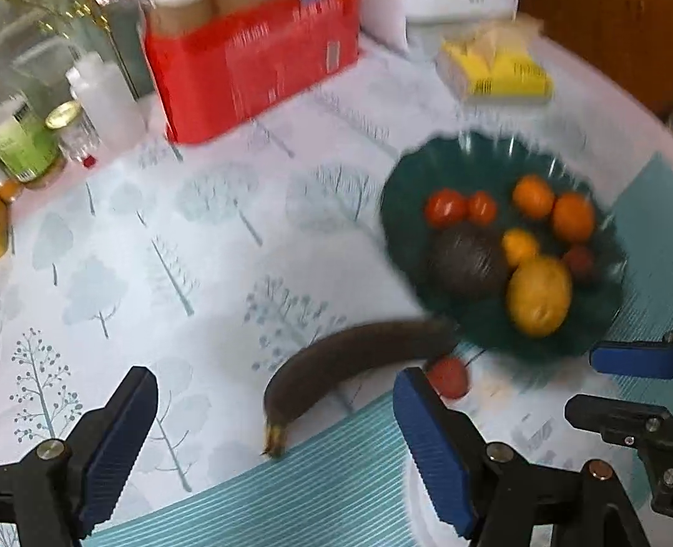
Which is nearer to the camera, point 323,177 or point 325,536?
point 325,536

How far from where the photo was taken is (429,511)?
219mm

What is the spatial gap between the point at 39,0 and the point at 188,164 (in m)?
0.34

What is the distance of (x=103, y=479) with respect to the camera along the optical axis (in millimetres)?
65

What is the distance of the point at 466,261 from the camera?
25.3 cm

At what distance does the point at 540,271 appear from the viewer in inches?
9.80

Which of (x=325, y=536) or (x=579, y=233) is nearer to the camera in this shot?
(x=325, y=536)

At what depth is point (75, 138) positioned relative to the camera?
383 millimetres

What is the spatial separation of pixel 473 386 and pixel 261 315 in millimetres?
172

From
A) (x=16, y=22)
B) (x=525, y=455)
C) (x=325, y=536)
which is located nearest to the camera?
(x=325, y=536)

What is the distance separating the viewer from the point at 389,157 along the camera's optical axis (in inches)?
15.06

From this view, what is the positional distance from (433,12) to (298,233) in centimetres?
36.6

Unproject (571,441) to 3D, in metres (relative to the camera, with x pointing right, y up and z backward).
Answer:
(0.188, -0.126, -0.236)

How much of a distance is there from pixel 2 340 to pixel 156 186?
0.24 meters

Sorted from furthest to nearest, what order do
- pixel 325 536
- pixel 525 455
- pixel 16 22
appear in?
pixel 16 22 > pixel 525 455 > pixel 325 536

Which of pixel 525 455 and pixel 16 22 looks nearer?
pixel 525 455

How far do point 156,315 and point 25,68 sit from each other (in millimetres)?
333

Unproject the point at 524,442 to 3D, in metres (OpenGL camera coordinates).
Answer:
(0.144, -0.121, -0.239)

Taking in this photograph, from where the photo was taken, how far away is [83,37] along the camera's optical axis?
1.206 ft

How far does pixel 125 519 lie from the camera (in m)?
0.21

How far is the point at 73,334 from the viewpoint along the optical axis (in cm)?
28.1

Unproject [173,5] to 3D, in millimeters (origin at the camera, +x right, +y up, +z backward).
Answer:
(-128, 232, -248)

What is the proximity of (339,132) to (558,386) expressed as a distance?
330 millimetres
